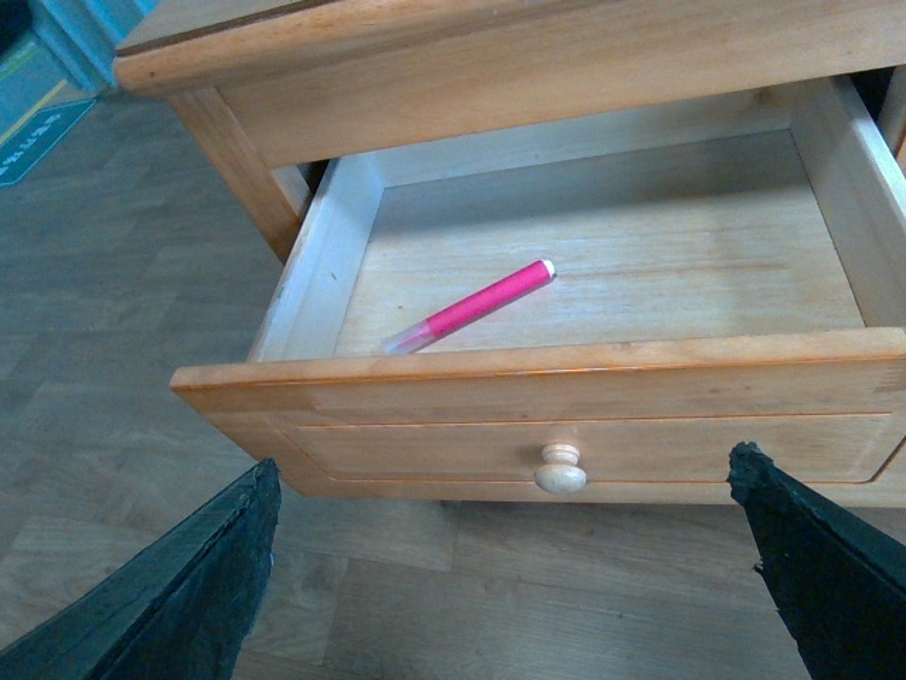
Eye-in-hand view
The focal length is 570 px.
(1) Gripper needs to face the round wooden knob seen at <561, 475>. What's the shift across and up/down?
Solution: Move 4 cm to the right and 12 cm down.
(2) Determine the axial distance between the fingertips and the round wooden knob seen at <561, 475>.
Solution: It's 13 cm.
